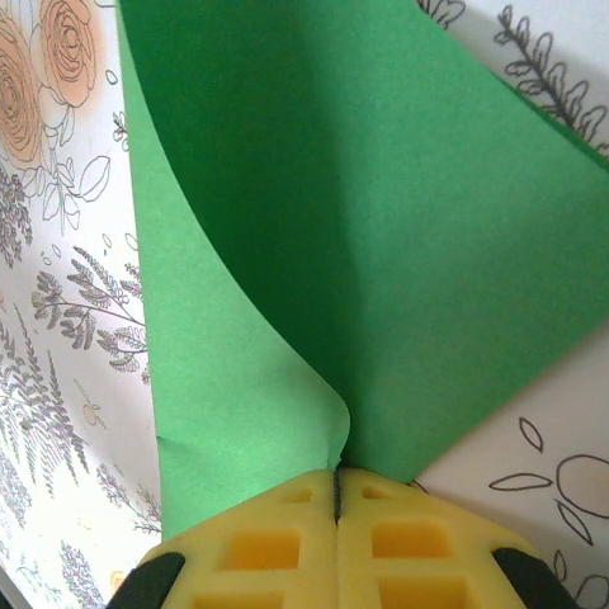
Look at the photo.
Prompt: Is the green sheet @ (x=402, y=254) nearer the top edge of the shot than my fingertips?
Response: Yes.

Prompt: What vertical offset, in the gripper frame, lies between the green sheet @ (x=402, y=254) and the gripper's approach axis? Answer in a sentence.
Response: To line the gripper up with the green sheet @ (x=402, y=254) in its own frame, it must move 4.9 centimeters up.

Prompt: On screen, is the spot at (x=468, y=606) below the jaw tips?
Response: Yes.

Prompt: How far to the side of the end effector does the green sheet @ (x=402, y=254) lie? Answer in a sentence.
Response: The lateral move that lines the hand up with the green sheet @ (x=402, y=254) is 0.9 centimeters right.

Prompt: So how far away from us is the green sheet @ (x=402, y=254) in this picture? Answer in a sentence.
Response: In camera coordinates, the green sheet @ (x=402, y=254) has a depth of 6.9 centimeters.

